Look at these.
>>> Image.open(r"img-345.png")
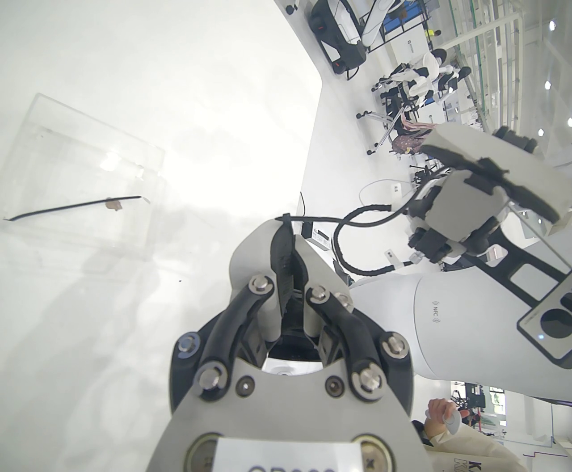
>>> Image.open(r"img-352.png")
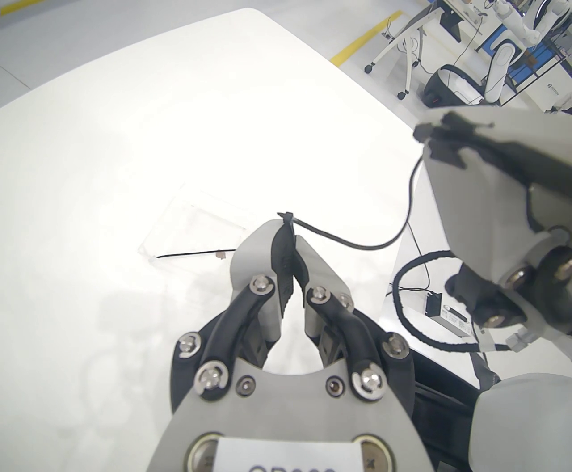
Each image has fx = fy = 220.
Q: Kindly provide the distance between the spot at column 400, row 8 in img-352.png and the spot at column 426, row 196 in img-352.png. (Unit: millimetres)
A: They're about 3929 mm apart.
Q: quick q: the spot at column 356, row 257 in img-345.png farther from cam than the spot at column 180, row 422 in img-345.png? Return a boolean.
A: true
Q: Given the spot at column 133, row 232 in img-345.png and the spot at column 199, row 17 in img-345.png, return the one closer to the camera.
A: The closer one is the spot at column 133, row 232 in img-345.png.
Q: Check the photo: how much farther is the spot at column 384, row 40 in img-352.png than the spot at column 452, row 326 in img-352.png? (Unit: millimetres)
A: The spot at column 384, row 40 in img-352.png sits 1400 mm further back.
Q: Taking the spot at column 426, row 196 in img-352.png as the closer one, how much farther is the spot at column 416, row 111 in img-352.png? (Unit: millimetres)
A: 380 mm farther.
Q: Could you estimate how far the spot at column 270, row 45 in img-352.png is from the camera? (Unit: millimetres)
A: 470 mm.
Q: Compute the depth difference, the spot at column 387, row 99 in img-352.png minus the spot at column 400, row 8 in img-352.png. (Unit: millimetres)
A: About -1306 mm.
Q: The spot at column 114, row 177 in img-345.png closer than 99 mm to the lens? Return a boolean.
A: false
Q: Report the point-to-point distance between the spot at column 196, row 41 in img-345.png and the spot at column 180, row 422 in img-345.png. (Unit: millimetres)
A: Roughly 403 mm in a straight line.
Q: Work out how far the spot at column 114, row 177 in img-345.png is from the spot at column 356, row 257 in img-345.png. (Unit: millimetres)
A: approx 2210 mm
